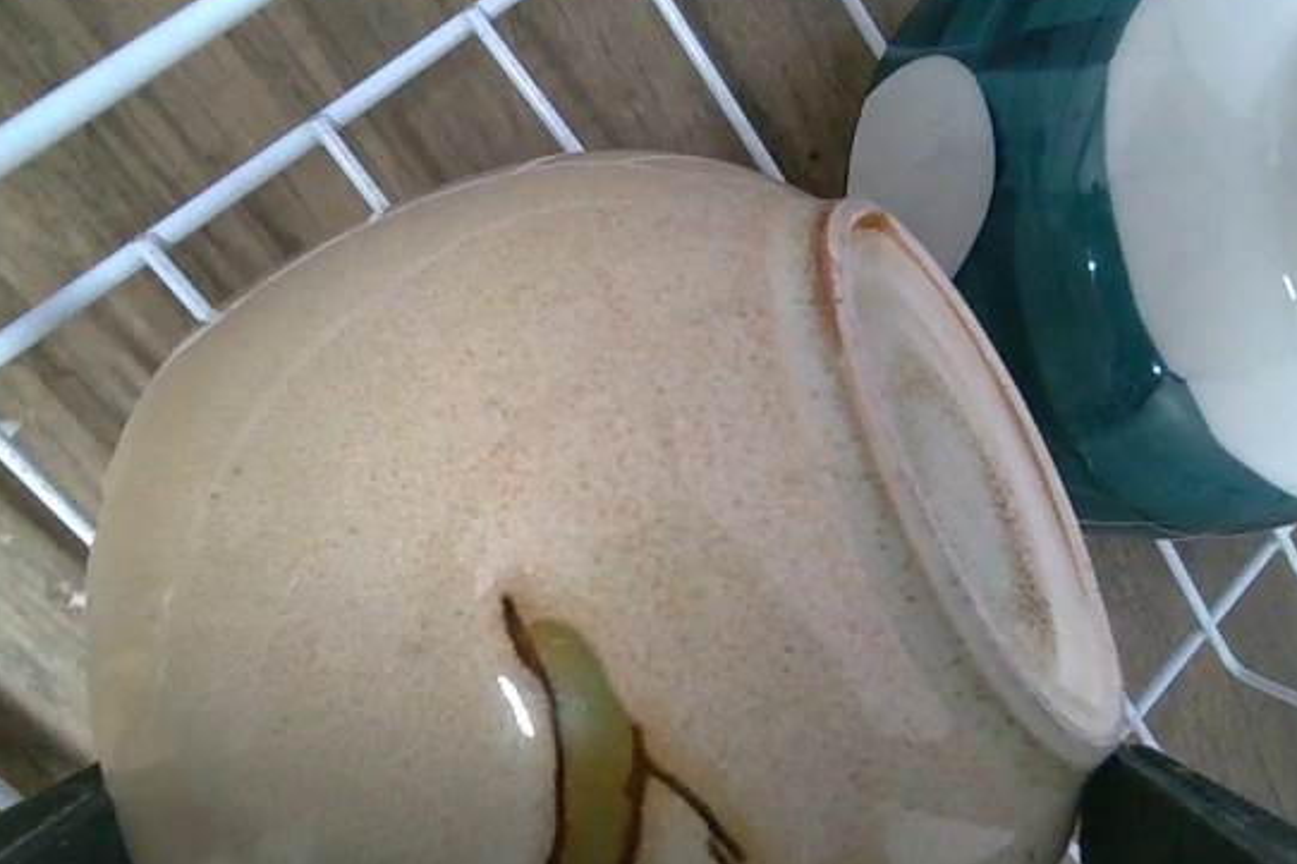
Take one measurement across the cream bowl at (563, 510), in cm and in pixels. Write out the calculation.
Actual span ~ 8.9 cm
Edge pixels: (89, 594), (1099, 594)
Span in pixels = 1099 - 89 = 1010 px
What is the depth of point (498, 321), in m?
0.07
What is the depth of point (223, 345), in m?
0.08
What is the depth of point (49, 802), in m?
0.07
